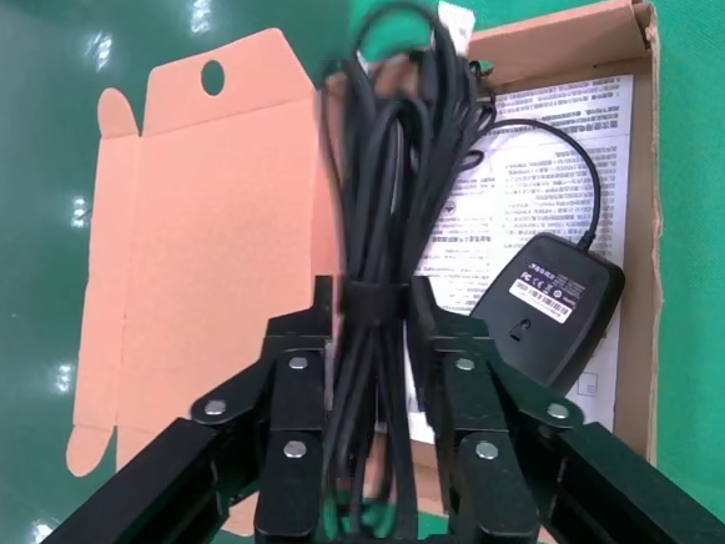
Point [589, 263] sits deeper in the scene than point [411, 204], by 0.09 meters.
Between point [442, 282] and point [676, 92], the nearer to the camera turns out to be point [676, 92].
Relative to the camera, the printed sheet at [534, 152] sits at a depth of 0.29 meters.
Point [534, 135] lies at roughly 0.29 meters from the camera.
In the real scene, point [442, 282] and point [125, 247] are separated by 0.27 meters, point to point.
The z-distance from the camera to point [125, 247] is 0.44 meters.
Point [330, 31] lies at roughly 0.37 meters from the camera.
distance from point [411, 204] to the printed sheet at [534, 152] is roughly 0.16 meters
